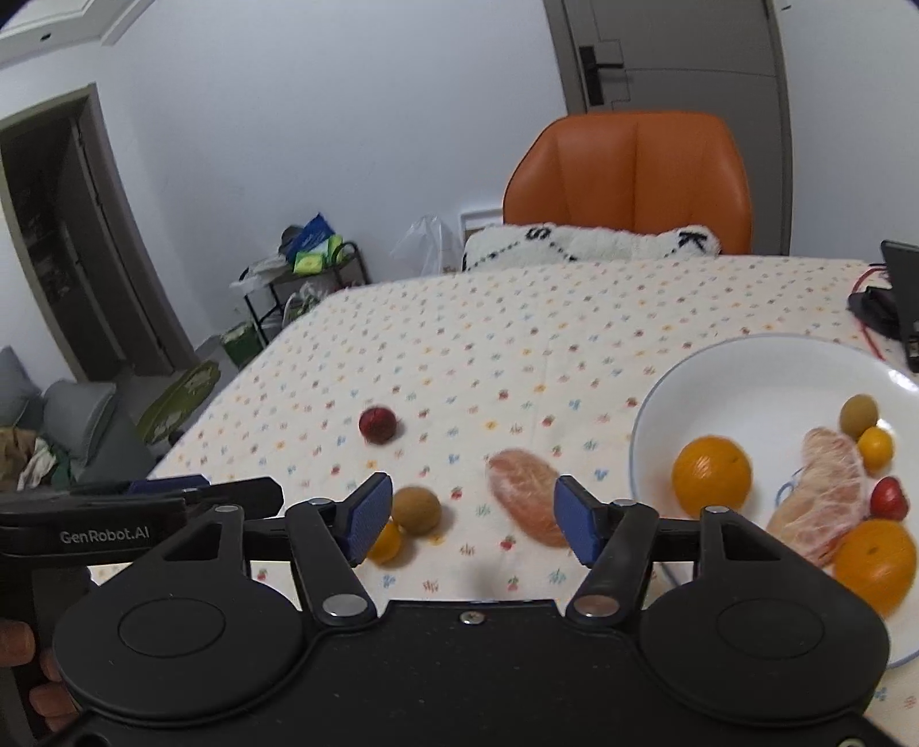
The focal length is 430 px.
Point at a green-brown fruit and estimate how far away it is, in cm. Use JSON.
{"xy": [416, 507], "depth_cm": 20.9}
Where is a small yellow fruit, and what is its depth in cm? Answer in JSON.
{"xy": [387, 551], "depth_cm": 19.8}
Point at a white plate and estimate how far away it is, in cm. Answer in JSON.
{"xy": [761, 390], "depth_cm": 21.4}
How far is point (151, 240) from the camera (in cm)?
198.9
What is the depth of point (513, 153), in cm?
148.7
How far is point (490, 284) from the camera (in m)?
0.466
